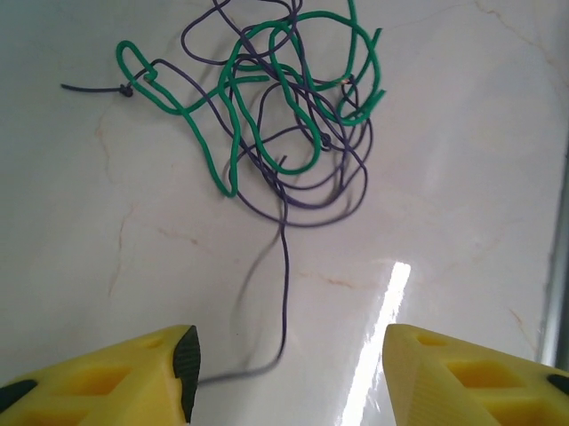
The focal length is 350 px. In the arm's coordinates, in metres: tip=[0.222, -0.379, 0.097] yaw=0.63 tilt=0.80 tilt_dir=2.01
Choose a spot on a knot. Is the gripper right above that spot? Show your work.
Knot: pixel (125, 90)
Spot straight below the gripper: (260, 338)
Error right in the image ~ -0.074 m
Error up in the image ~ 0.126 m
Image right, in the arm's axes = (cos(yaw), sin(yaw)) = (cos(0.63), sin(0.63)) = (0.808, 0.589)
Image up, in the arm's axes = (-sin(yaw), cos(yaw)) = (-0.589, 0.808)
Move = error right * image right + error up * image up = -0.074 * (0.808, 0.589) + 0.126 * (-0.589, 0.808) = (-0.134, 0.058) m
Goal = tip + move = (0.222, -0.379) + (-0.134, 0.058) = (0.088, -0.321) m
Distance to move = sqrt((-0.134)**2 + 0.058**2) = 0.146 m
Lined up (within 0.02 m)? 0.146 >= 0.02, so no
